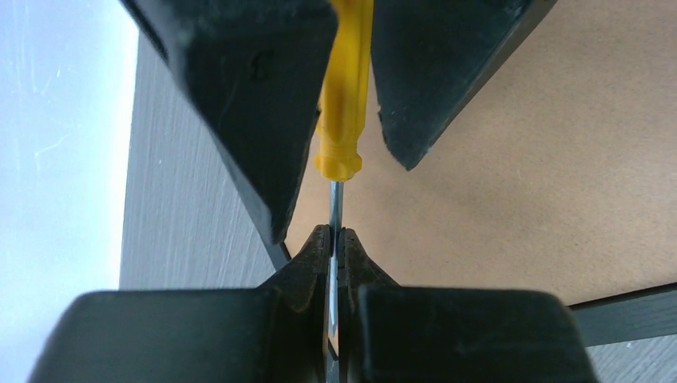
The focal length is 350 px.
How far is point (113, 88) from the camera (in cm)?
41.4
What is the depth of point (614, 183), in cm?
14.9
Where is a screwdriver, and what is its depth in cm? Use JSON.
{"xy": [346, 76], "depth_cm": 10.4}
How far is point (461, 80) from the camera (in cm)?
10.1
